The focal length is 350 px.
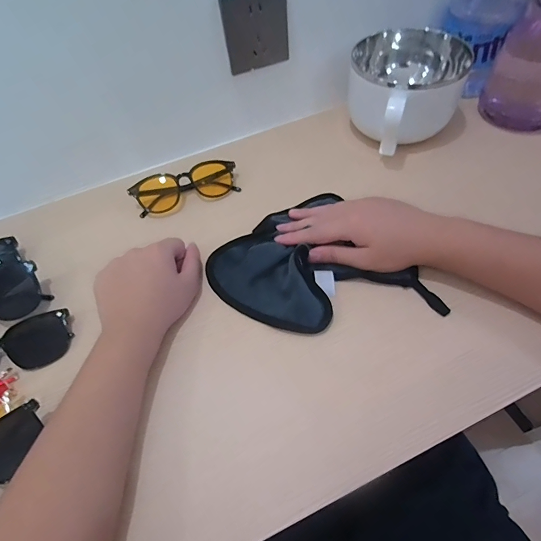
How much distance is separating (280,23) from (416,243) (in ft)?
1.099

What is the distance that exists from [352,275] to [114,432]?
277 mm

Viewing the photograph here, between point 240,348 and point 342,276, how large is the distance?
13.8cm

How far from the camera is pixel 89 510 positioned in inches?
9.61

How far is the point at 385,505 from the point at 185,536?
0.980ft

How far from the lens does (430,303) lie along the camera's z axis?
1.191 feet

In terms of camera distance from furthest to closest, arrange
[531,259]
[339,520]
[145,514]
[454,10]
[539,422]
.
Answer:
[539,422], [454,10], [339,520], [531,259], [145,514]

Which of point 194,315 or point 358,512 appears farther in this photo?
point 358,512

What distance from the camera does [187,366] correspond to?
346 millimetres

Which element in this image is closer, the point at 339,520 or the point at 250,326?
the point at 250,326

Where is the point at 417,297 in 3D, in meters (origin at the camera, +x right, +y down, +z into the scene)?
(0.159, 0.030, 0.369)

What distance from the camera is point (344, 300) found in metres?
0.375

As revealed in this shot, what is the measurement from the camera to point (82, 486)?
24.6 centimetres

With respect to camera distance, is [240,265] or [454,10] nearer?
[240,265]

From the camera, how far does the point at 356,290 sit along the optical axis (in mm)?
381

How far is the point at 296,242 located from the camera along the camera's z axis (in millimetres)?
398

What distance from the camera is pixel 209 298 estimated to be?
390mm

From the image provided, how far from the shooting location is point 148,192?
485 millimetres

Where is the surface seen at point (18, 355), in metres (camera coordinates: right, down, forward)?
(-0.260, 0.088, 0.363)

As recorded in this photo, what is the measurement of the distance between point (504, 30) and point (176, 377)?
62.6 centimetres

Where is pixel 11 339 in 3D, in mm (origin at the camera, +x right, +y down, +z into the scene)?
(-270, 73, 367)

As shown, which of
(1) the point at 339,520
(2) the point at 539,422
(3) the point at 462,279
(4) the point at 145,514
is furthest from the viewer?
(2) the point at 539,422

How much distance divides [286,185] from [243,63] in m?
0.214
